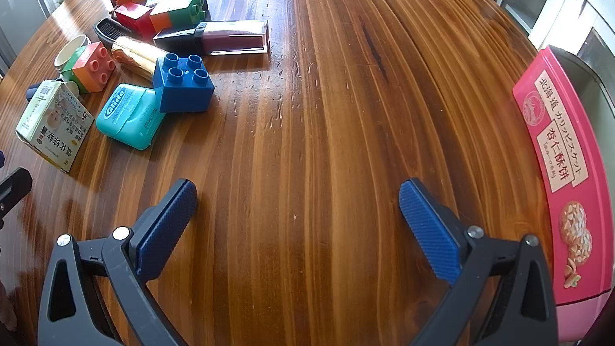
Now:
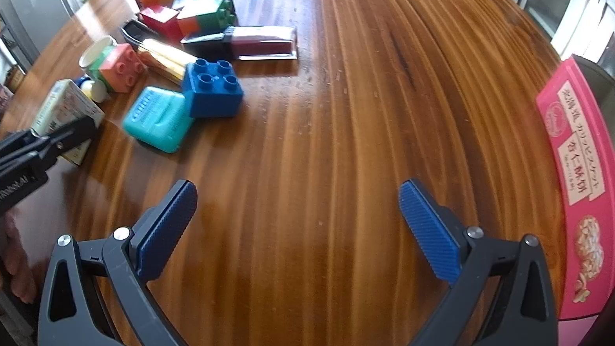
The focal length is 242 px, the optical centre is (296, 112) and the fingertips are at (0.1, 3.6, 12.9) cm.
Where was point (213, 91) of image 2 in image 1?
[183, 85]
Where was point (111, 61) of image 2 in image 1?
[84, 59]
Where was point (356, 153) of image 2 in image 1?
[329, 144]
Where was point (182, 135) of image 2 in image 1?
[153, 131]
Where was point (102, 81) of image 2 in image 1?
[75, 81]
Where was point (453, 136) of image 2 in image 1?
[428, 126]
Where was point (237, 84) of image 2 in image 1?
[208, 78]
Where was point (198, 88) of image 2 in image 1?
[168, 83]
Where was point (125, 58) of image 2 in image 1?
[98, 56]
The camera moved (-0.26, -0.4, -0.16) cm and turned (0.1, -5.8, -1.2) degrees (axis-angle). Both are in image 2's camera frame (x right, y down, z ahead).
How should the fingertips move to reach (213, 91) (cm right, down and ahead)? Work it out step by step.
In image 1: (183, 85)
Lens distortion: small
Corrected for the turn = (183, 85) rotated by (-0.1, 5.8, 1.2) degrees = (212, 84)
Shift in y = 84 − 91 = -7 px, too small to triangulate
Depth ≈ 12.9 cm
Right of the camera ≈ -4.6 cm
Down from the camera ≈ -1.1 cm
Offset = (right, down, depth) − fingertips = (-4.6, -1.1, 12.9) − (0.1, 3.6, 12.9) = (-4.7, -4.7, 0.0) cm
Is that point where the fingertips would close? no
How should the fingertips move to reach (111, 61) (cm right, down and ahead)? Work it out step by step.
In image 1: (84, 59)
Lens distortion: too large to triangulate
Depth ≈ 15.6 cm
Right of the camera ≈ -15.6 cm
Down from the camera ≈ -4.3 cm
Offset = (right, down, depth) − fingertips = (-15.6, -4.3, 15.6) − (0.1, 3.6, 12.9) = (-15.7, -7.9, 2.7) cm
Is that point where the fingertips would close? no
